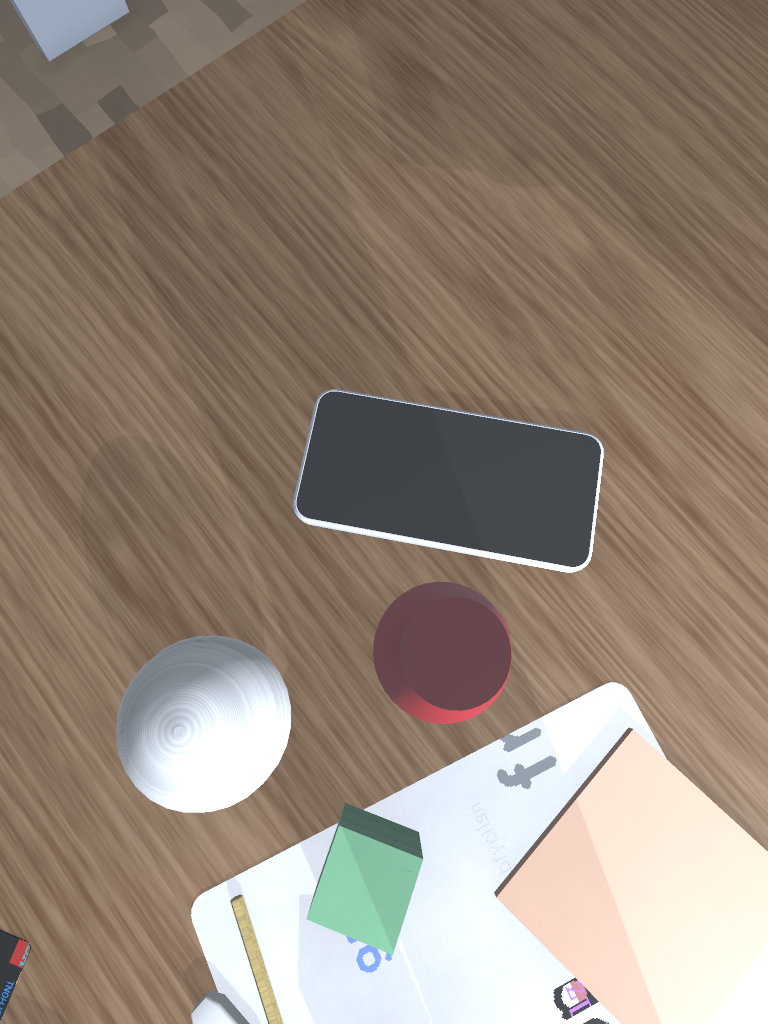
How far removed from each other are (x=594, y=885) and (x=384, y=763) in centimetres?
10.5

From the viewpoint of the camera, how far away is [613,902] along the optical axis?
0.266 m

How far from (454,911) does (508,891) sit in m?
0.026

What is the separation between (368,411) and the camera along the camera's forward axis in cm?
31.5

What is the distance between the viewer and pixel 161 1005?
26.5 cm

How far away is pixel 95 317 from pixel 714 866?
1.350 ft

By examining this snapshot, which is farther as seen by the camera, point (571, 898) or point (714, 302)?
point (714, 302)

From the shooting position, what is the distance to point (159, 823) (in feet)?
0.922

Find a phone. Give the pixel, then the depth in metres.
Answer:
[451,480], 0.306 metres

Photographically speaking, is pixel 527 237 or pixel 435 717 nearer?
pixel 435 717

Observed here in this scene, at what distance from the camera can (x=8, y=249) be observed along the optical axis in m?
0.346

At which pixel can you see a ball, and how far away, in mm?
(203, 724), 224 mm

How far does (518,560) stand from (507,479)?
41 millimetres

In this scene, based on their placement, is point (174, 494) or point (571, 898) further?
point (174, 494)

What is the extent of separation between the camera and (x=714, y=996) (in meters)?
0.259

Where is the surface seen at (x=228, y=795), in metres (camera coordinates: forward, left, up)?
(0.232, 0.060, -0.109)

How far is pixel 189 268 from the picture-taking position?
34.3cm

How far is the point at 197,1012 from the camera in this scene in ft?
0.844

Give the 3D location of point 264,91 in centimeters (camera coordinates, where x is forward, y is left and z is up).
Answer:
(36.8, 7.3, 25.5)
